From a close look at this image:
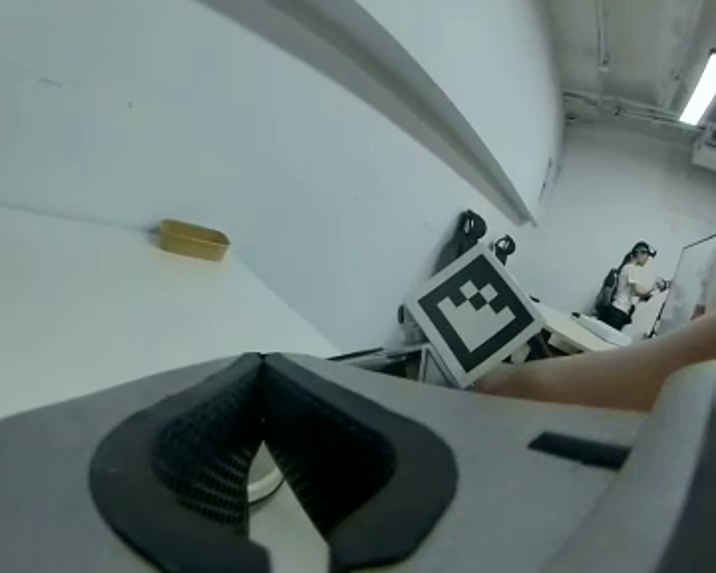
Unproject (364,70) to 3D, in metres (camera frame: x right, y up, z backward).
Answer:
(0.071, 0.768, -0.934)

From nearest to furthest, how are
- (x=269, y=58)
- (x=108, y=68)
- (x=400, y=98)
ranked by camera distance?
1. (x=108, y=68)
2. (x=269, y=58)
3. (x=400, y=98)

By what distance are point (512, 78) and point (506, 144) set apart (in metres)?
0.449

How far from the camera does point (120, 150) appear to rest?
1.537 ft

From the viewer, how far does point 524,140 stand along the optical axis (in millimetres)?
2324

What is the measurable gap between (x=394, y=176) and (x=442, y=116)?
470mm

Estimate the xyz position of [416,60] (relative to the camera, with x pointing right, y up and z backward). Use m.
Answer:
(0.267, 0.790, -0.930)

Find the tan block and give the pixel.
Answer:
[189,237]

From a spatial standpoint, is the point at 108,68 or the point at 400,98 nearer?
the point at 108,68

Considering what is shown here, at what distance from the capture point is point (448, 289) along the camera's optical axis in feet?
0.650

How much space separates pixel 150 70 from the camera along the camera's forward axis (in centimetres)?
43.2

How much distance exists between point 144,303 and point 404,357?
0.400m

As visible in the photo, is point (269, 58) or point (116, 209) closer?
point (116, 209)

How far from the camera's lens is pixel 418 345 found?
0.668 ft

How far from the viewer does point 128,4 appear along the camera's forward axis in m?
0.318

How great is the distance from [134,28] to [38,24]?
211 mm

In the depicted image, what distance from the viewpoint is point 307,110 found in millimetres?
817

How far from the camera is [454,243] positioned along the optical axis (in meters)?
2.273
